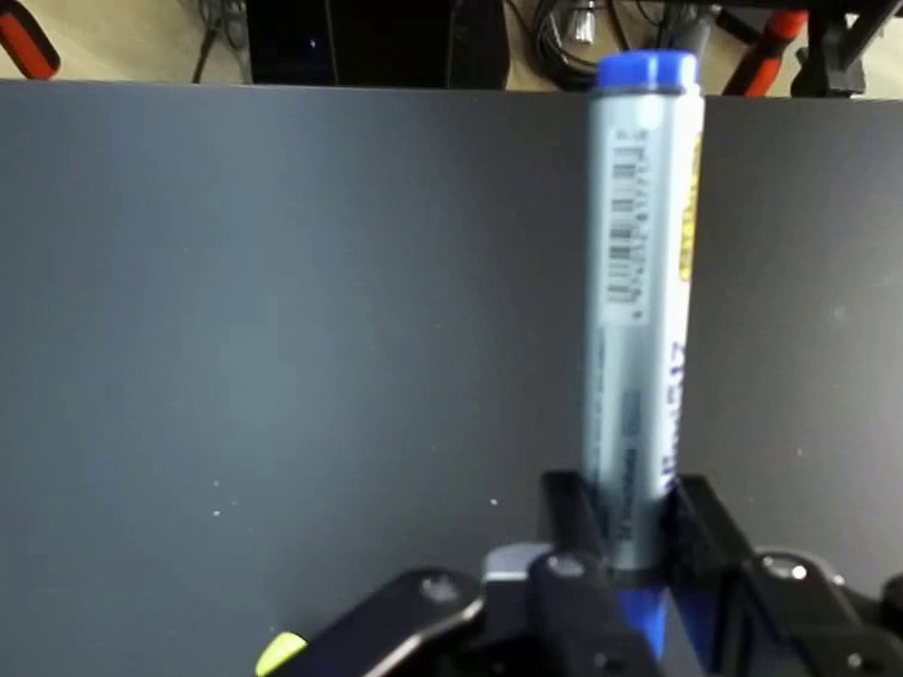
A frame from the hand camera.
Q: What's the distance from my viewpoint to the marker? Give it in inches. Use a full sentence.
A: From the lens, the marker is about 5.4in away.
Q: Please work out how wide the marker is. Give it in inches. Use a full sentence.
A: Edge to edge, the marker spans 0.7in.
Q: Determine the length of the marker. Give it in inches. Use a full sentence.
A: The physical length of the marker comes to roughly 3.5in.
